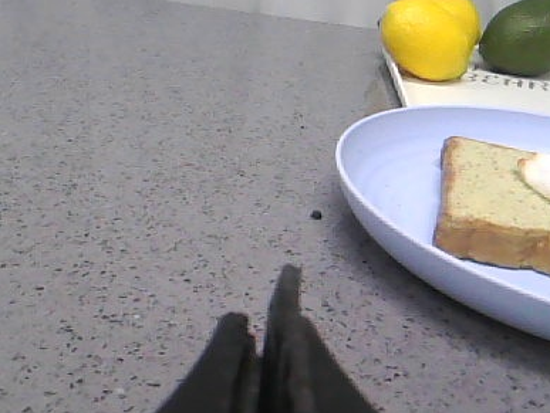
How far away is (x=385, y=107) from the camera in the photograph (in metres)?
0.509

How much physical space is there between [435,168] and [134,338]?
213 mm

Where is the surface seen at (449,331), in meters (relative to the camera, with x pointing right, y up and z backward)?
(0.066, -0.047, -0.264)

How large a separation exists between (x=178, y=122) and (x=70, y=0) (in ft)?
1.129

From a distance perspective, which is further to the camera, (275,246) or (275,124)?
(275,124)

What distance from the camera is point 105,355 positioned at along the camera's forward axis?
0.746ft

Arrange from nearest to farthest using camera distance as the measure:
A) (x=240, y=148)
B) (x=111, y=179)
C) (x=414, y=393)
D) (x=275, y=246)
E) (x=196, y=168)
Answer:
(x=414, y=393) < (x=275, y=246) < (x=111, y=179) < (x=196, y=168) < (x=240, y=148)

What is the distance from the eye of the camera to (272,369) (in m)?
0.113

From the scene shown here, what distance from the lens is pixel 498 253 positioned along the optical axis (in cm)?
30.3

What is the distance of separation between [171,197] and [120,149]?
0.064 m

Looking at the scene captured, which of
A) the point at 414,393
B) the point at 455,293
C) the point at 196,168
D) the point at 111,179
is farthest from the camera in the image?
the point at 196,168

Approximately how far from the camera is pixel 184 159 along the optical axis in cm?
38.1

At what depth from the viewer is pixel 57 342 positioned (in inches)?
9.08

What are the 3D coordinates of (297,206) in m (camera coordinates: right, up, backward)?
(0.011, 0.000, -0.345)

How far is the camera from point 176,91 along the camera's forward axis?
1.595 feet

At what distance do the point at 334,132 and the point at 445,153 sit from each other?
0.096 m

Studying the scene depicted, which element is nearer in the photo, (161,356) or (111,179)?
(161,356)

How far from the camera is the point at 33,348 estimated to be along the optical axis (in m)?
0.227

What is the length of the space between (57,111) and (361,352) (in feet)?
0.871

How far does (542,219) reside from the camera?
305 mm

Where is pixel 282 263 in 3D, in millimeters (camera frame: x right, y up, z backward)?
(3, -24, -293)

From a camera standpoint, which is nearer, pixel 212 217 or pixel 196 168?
pixel 212 217

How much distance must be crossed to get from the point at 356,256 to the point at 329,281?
0.090 ft
